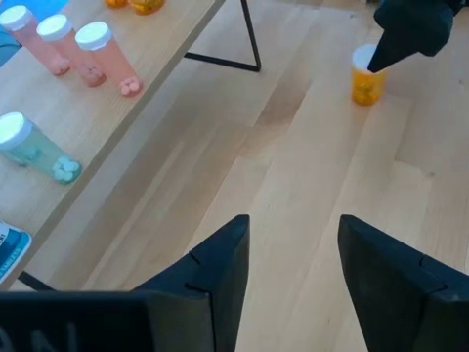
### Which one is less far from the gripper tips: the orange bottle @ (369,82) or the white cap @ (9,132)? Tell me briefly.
It would be the white cap.

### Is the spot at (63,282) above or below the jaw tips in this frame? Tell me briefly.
In the frame, the spot at (63,282) is below the jaw tips.

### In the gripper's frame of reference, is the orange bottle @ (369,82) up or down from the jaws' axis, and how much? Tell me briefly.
You'd move 3.4 cm up.

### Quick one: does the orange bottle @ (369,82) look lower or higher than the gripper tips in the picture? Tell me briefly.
The orange bottle @ (369,82) is higher in the picture.

